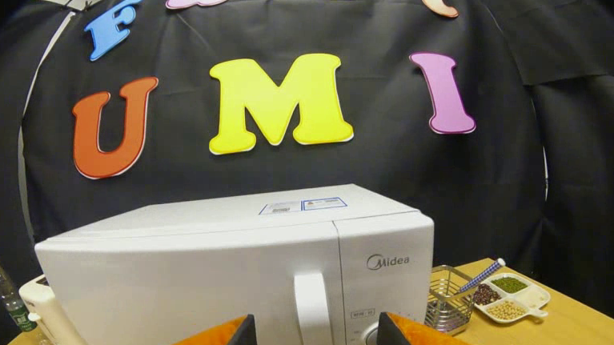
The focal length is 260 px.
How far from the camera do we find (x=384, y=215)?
0.560 feet

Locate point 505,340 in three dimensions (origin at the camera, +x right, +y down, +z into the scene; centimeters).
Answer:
(28.0, 25.4, 19.8)

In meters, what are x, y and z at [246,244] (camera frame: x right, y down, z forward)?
(-0.039, 0.051, 0.153)

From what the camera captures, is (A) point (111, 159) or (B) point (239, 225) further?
(A) point (111, 159)

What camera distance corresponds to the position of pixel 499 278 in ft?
1.163

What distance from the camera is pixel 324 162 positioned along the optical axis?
575 millimetres

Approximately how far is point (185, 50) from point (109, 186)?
0.444m

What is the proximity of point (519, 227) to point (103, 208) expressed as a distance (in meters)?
1.198

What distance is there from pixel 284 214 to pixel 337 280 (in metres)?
0.078

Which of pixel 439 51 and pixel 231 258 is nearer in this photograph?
pixel 231 258

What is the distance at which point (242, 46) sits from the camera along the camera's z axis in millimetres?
593

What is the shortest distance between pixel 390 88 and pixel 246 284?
24.21 inches

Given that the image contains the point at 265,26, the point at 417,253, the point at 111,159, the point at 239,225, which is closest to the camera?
the point at 417,253

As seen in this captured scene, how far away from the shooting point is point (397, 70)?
2.010 ft

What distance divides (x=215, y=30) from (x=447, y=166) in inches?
29.70

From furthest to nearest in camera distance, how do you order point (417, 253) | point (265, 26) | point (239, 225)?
point (265, 26)
point (239, 225)
point (417, 253)

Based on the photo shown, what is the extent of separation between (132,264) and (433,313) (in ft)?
1.172

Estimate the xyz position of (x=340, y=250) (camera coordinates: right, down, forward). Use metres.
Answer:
(0.020, 0.053, 0.148)

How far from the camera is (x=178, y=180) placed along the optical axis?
53.7 centimetres

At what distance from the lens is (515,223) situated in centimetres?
58.8

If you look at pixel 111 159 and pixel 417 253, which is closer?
pixel 417 253

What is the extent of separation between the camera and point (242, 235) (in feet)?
0.520

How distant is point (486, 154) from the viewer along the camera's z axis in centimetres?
59.4
